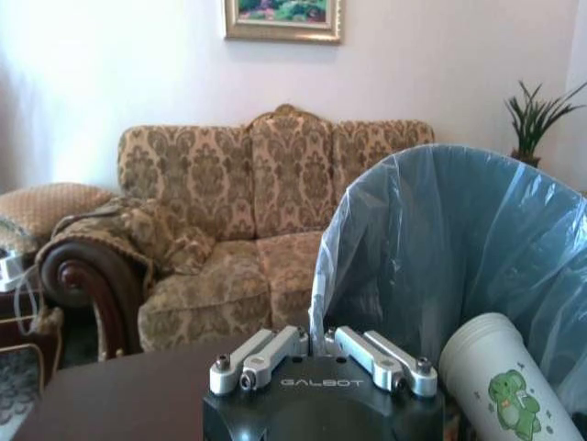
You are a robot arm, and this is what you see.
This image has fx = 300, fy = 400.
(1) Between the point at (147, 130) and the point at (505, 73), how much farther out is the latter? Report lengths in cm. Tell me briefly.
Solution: It's 83 centimeters deeper.
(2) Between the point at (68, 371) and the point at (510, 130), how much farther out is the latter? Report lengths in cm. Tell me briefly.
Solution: It's 185 centimeters deeper.
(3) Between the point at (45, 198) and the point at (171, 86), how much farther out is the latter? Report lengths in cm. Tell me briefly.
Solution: It's 43 centimeters deeper.
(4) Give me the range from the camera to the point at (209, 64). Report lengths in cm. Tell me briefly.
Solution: The depth is 195 centimeters.
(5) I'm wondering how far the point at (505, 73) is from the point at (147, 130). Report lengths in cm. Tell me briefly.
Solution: They're about 280 centimeters apart.
